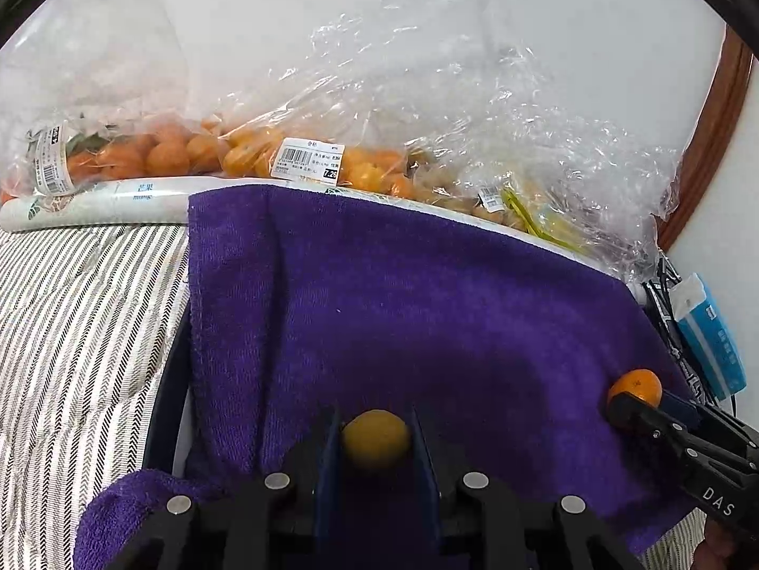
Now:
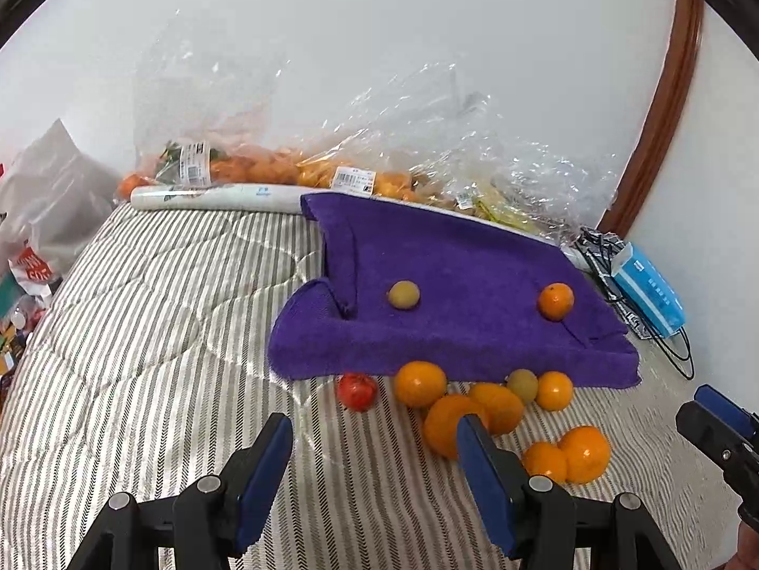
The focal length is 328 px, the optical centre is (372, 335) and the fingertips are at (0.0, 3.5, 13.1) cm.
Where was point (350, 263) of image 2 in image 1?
[257, 354]
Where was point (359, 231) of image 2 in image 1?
[295, 260]
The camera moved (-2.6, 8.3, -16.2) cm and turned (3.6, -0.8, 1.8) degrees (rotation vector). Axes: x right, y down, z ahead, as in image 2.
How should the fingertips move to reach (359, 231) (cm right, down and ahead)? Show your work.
Match in image 1: (295, 260)
Lens distortion: small
Corrected for the turn = (295, 260) rotated by (-3.6, 0.8, -1.8) degrees = (299, 284)
Parallax in x = 299 − 359 = -60 px
Pixels from centre = 299 − 372 = -73 px
Depth = (focal length × move right − pixels from centre × move ahead) ÷ parallax = (328 × (-2.6) − (-73) × (-16.2)) ÷ (-60) = (-852.8 − 1182.6) ÷ (-60) = -2035.4 ÷ (-60) = 33.9 cm
Right of the camera ≈ -1.4 cm
Down from the camera ≈ -11.1 cm
From the fingertips = (right, down, depth) − fingertips = (-1.4, -11.1, 33.9) − (0.0, 3.5, 13.1) = (-1.4, -14.6, 20.8) cm
Between the fingers? no
